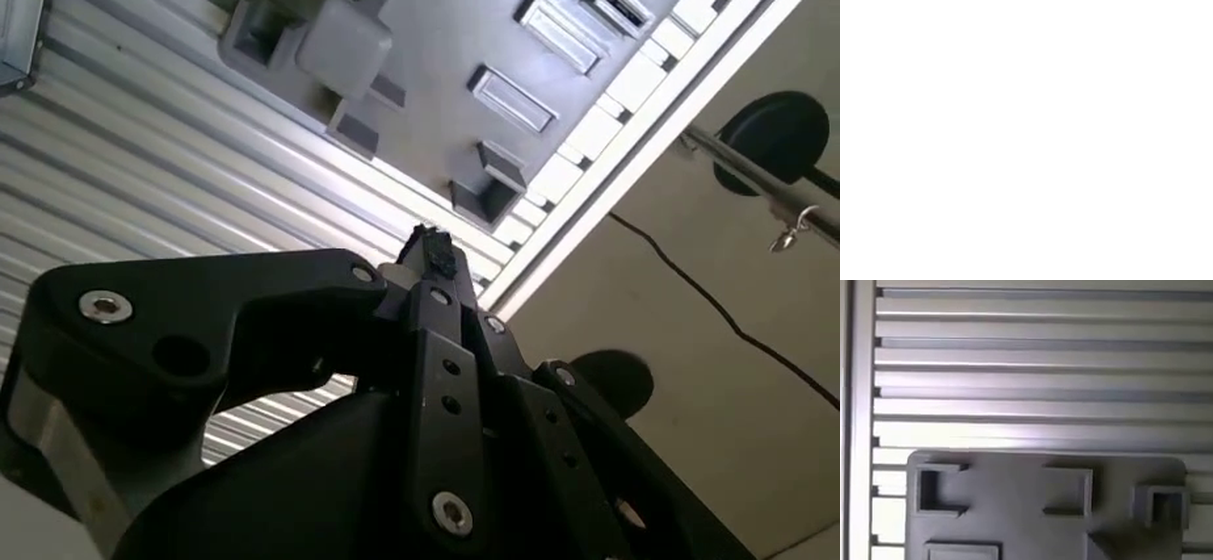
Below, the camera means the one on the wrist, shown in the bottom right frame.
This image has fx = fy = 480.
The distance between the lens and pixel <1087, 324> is 38.4 cm.
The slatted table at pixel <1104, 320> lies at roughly 38.5 cm from the camera.
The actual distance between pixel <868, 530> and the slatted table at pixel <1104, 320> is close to 25.1 cm.
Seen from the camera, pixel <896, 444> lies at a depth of 38.1 cm.
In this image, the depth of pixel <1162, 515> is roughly 35.4 cm.
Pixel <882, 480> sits 37.6 cm from the camera.
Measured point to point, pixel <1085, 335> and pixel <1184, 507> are 15.2 cm apart.
